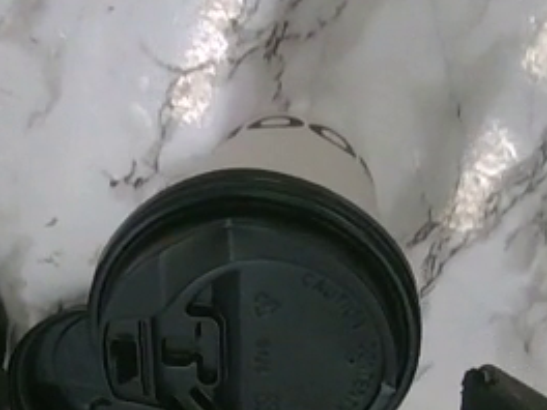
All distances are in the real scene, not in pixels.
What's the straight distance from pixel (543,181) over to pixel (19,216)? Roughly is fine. About 21 cm.
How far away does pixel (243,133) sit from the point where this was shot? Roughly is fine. About 29 cm.
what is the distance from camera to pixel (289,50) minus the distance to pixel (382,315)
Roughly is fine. About 10 cm.
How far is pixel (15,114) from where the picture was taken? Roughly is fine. About 32 cm.
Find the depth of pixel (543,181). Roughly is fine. About 30 cm.
